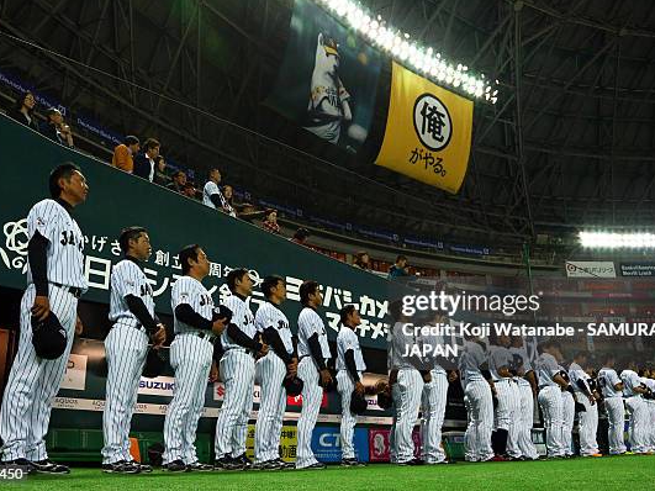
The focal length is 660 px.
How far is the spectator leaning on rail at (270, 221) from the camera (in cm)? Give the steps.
Edge pixels: (271, 209), (271, 232)
Actual span ≈ 35.3 cm
Span in the image = 232 − 209 = 23 px
Depth = focal length × actual span / span in the image = 660 × 35.3 / 23 = 1013.0 cm
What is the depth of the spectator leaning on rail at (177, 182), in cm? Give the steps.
Edge pixels: (184, 171), (174, 191)
Actual span ≈ 29.1 cm
Span in the image = √((184 − 174)² + (191 − 171)²) = 22 px
Depth = focal length × actual span / span in the image = 660 × 29.1 / 22 = 873.0 cm
